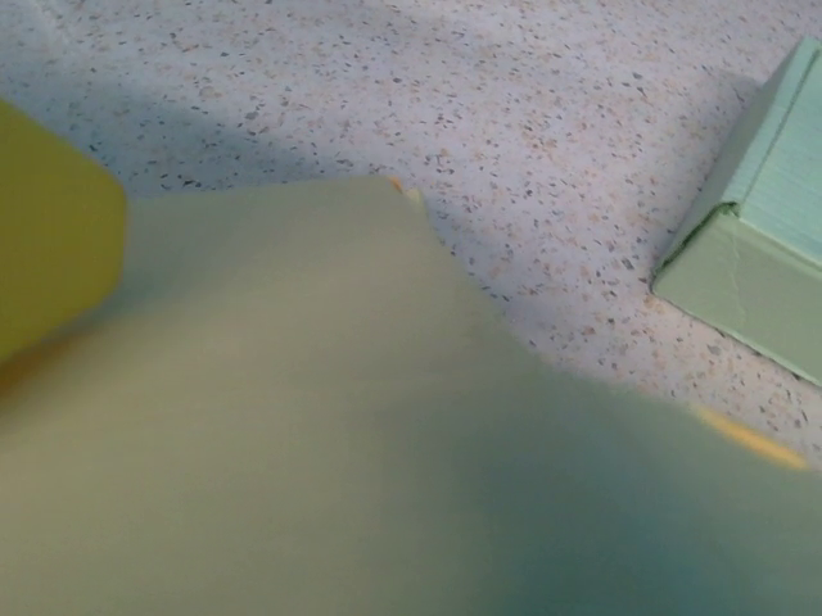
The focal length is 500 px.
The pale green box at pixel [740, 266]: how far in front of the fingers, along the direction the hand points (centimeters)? About 7.1 centimeters.
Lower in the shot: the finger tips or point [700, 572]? Point [700, 572].
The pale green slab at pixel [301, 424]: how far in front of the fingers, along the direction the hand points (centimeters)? About 2.9 centimeters.
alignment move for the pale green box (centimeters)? Right 9.6 centimeters, up 1.9 centimeters.
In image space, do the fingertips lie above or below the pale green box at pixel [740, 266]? Below.
